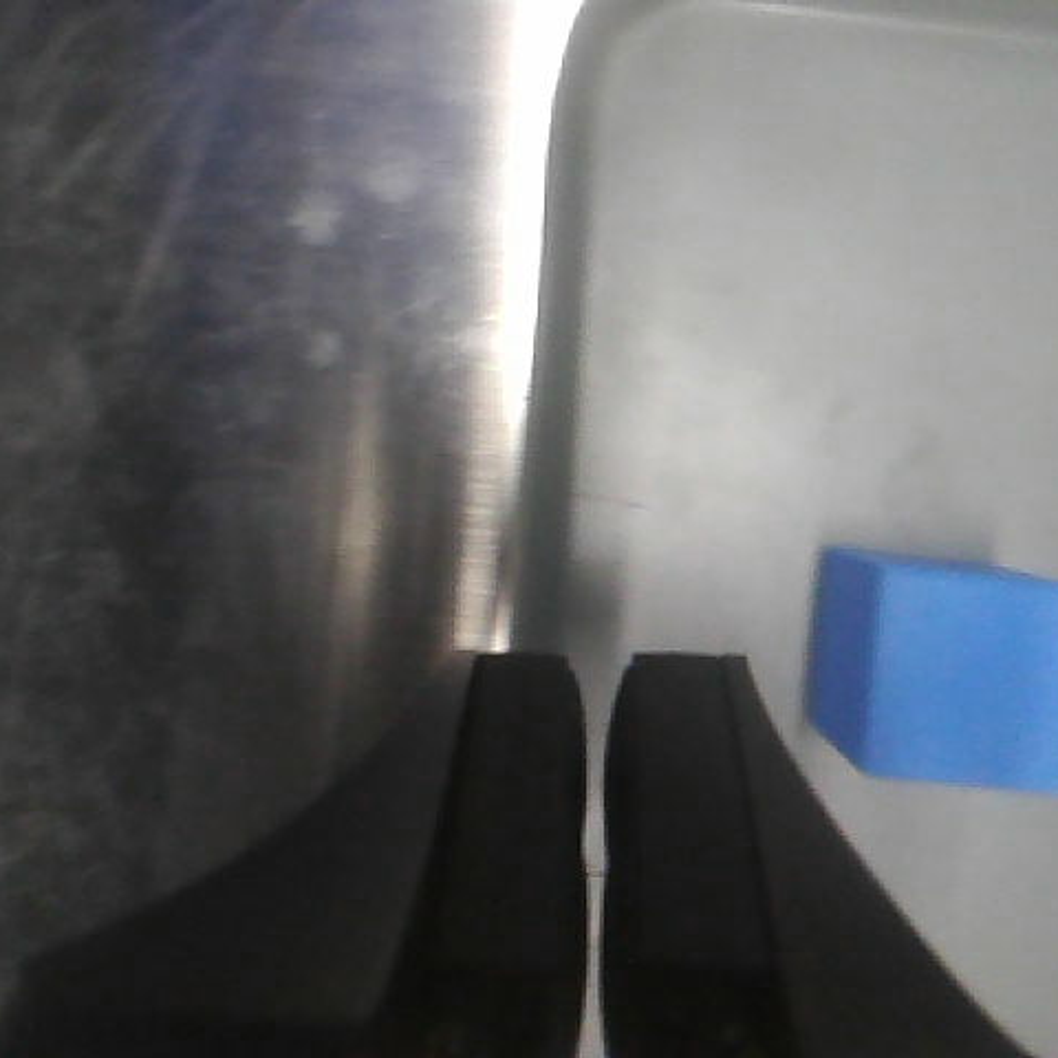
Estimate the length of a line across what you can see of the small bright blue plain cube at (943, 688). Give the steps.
Actual size ≈ 3.4 cm
Edges: (934, 779), (957, 562)
Size in pixels = sqrt((957 - 934)^2 + (779 - 562)^2) = 218 px
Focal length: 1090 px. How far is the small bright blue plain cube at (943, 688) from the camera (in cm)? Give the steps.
Distance from the camera = focal length * actual size / size in pixels = 1090 * 3.4 / 218 = 17.0 cm
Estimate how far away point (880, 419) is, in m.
0.21
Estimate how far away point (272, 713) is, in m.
0.21
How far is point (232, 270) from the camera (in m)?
0.20
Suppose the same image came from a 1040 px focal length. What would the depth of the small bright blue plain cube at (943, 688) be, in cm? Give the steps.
Distance from the camera = focal length * actual size / size in pixels = 1040 * 3.4 / 218 = 16.2 cm
